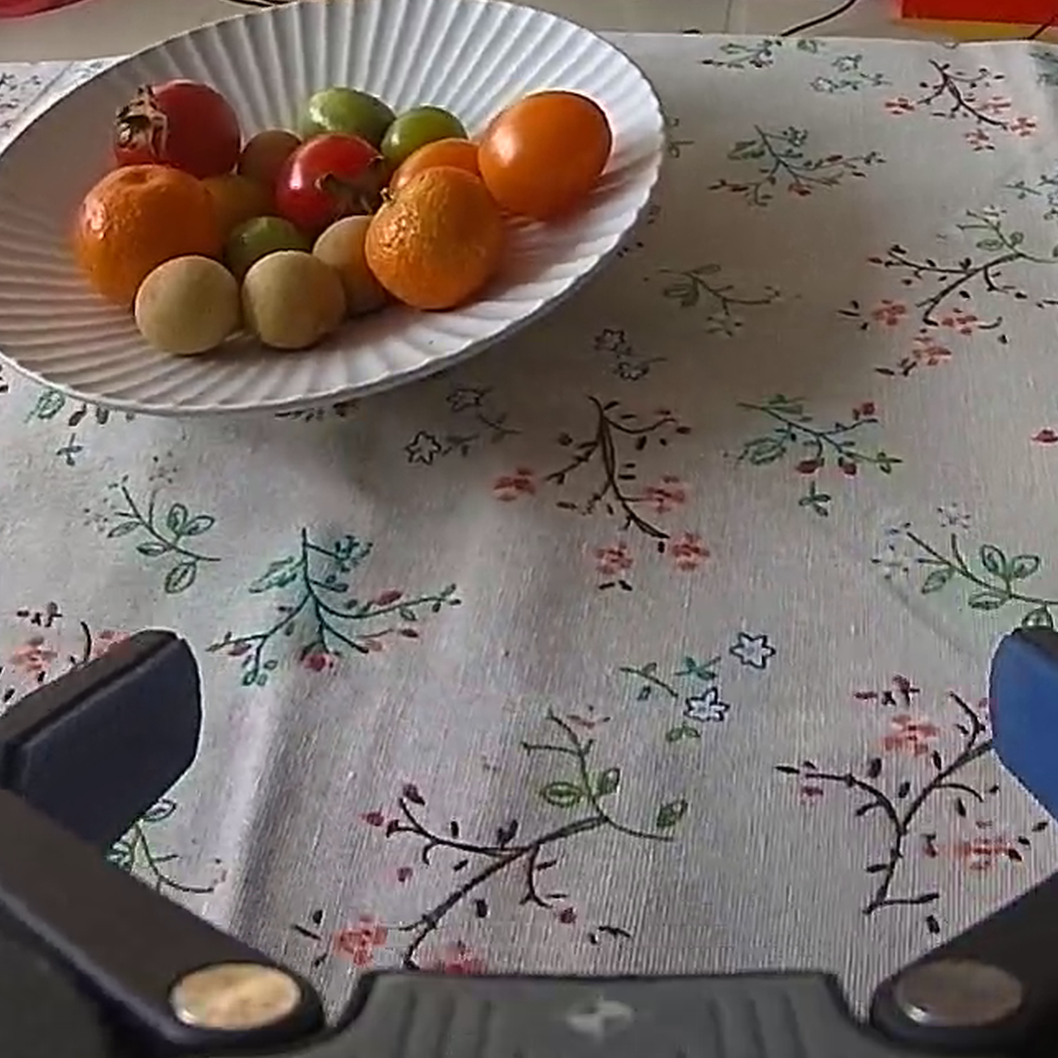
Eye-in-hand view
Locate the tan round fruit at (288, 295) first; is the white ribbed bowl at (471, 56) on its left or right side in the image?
Right.
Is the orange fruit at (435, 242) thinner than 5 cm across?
Yes.
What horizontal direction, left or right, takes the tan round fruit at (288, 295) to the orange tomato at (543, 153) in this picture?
Right.
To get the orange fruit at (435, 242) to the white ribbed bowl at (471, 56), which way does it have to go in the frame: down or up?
Up.
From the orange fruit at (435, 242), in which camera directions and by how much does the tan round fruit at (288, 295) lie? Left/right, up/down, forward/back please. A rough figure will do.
Left 4 cm, down 1 cm and forward 0 cm.
